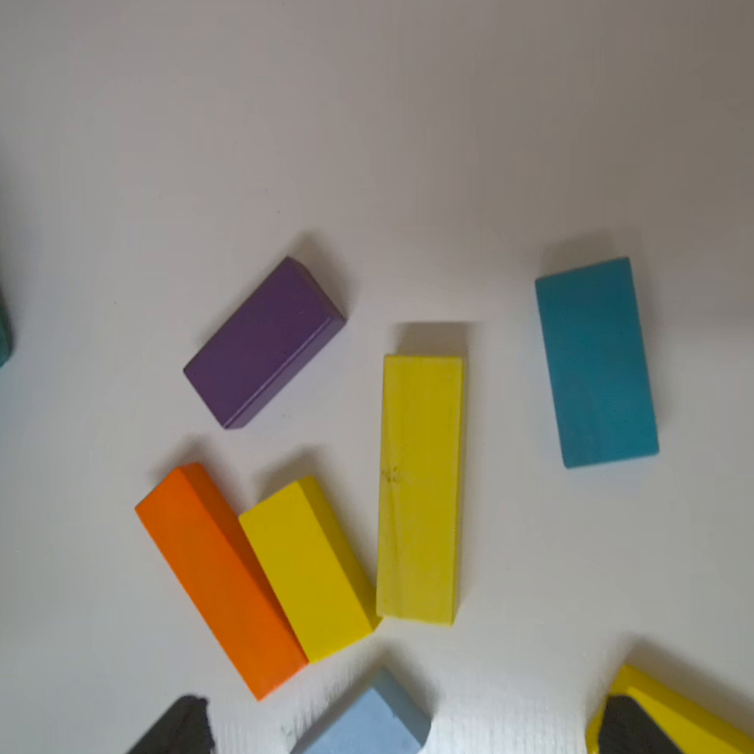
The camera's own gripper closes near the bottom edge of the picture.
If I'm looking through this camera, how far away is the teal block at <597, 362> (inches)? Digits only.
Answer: 6.7
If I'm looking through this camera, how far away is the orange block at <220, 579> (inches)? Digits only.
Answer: 8.2
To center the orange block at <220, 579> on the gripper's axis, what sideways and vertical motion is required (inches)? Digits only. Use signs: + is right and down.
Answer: -2.8, 2.1
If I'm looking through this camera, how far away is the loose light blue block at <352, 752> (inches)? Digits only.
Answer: 7.9
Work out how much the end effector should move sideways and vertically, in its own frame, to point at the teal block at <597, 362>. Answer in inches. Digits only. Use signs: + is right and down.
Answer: 2.6, -1.3
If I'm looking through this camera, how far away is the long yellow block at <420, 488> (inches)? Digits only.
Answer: 7.4
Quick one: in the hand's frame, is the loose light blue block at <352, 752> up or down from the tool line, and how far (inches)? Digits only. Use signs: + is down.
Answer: 4.0
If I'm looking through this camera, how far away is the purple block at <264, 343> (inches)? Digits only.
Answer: 7.8
